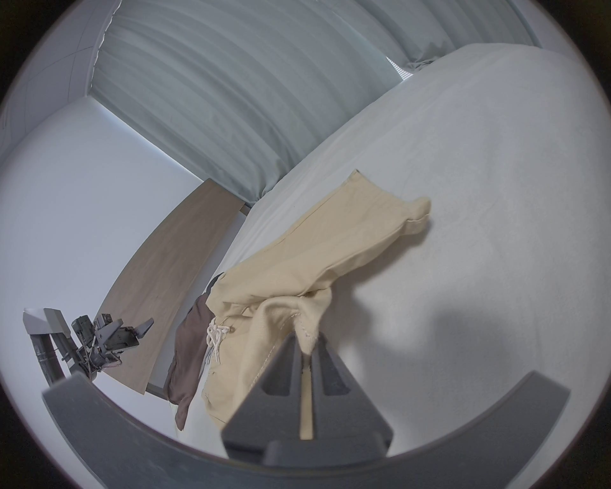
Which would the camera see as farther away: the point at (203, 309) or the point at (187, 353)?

the point at (203, 309)

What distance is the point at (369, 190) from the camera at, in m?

roughly 0.229 metres

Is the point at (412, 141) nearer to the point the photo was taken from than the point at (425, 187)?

no

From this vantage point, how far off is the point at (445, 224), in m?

roughly 0.116 metres

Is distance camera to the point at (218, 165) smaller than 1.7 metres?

yes

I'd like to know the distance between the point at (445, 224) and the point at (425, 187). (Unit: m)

roughly 0.062 metres

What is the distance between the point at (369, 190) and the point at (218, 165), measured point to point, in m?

roughly 1.346 metres

